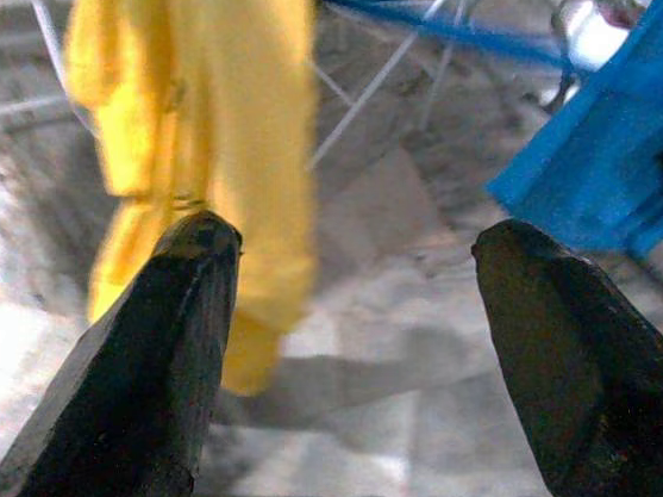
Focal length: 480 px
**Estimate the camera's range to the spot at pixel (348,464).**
78.7 cm from the camera.

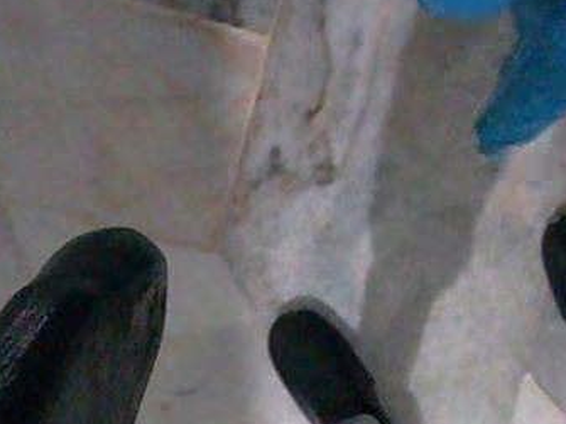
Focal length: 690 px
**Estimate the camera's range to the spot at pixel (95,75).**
63.1 cm from the camera.

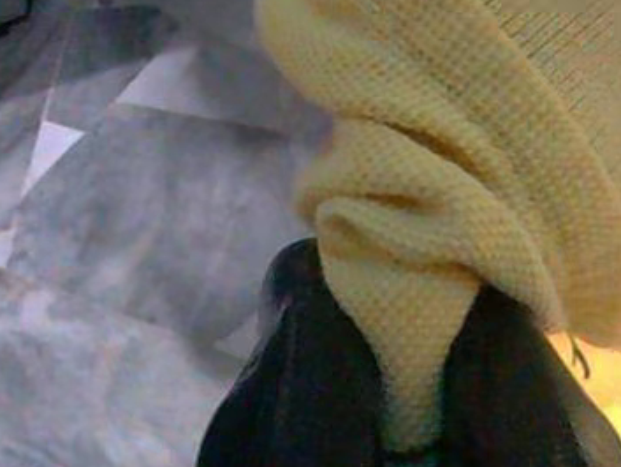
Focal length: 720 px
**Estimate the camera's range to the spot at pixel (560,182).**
7.4 cm from the camera.

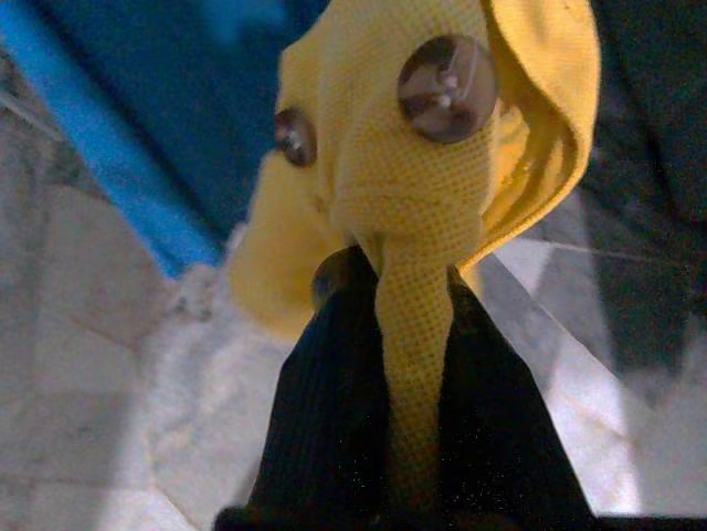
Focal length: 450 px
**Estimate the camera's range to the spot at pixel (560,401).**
64.3 cm from the camera.

